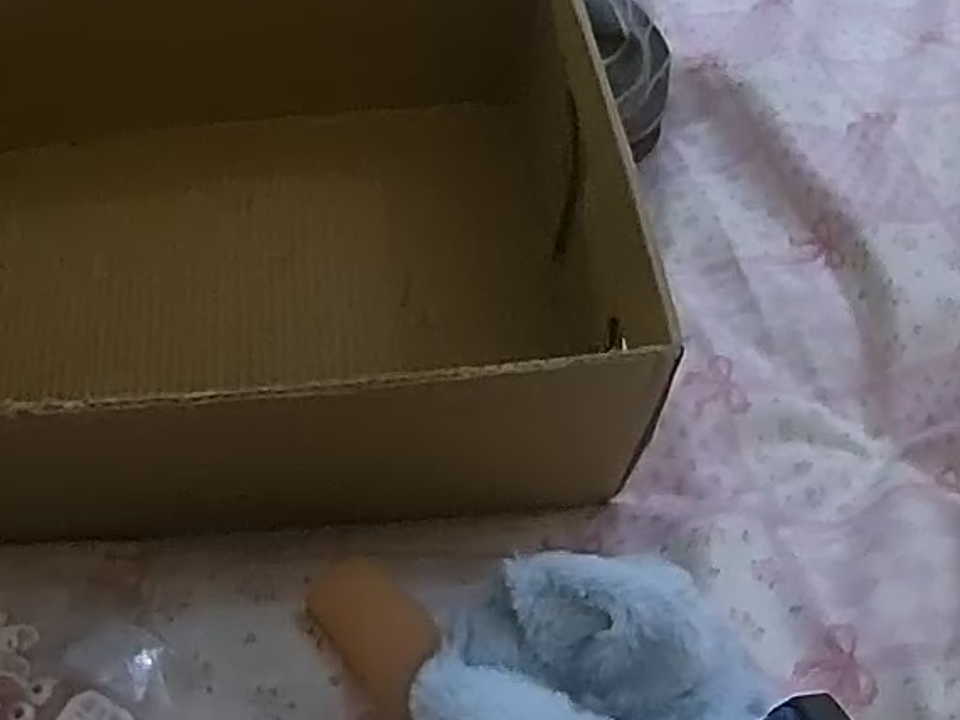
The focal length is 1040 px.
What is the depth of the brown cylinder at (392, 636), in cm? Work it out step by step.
Physical span: about 2.9 cm
Endpoints: (335, 669), (432, 614)
Span in the image = sqrt((432 - 335)^2 + (669 - 614)^2) = 112 px
Distance from the camera = focal length * physical span / span in the image = 1040 * 2.9 / 112 = 26.9 cm
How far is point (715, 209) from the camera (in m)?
0.402
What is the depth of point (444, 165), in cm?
39.4
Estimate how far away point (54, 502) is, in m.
0.293
